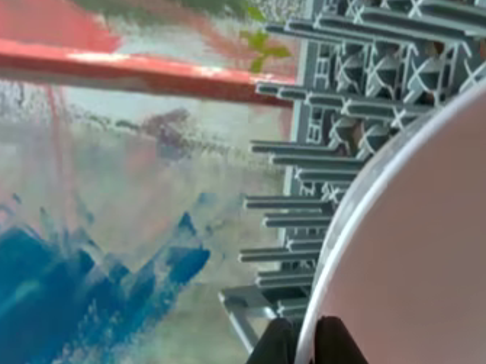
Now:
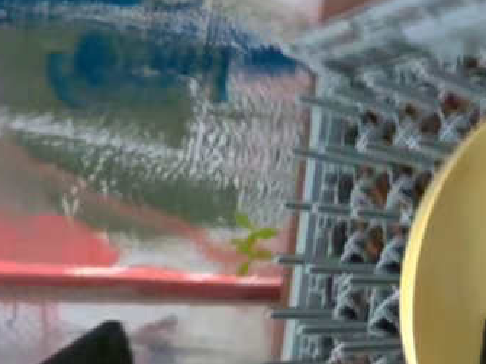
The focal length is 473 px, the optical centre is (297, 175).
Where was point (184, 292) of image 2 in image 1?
[193, 85]
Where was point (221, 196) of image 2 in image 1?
out of view
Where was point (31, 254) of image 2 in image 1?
[28, 34]
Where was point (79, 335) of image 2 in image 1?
[87, 120]
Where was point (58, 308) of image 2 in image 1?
[64, 91]
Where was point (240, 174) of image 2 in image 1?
out of view
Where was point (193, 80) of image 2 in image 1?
out of view
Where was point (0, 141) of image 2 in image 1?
out of view
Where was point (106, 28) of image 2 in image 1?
out of view
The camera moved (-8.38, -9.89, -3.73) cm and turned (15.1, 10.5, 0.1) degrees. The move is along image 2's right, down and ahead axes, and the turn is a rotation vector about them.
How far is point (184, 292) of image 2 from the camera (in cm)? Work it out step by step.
Match in image 1: (193, 85)
Lens distortion: small
Without the rotation = (193, 85) rotated by (-15.1, -10.5, -0.1) degrees = (99, 210)
Disparity in x = 99 - 184 = -85 px
Pixels from centre = 99 - 297 = -198 px
Depth = (focal length * move right - pixels from centre * move ahead) / disparity = (473 * (-8.38) - (-198) * (-3.73)) / (-85) = (-3963.74 - 738.54) / (-85) = -4702.28 / (-85) = 55.3 cm
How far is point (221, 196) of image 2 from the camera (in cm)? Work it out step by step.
Match in image 1: out of view, so can't triangulate
Depth by eye ~ 56.9 cm
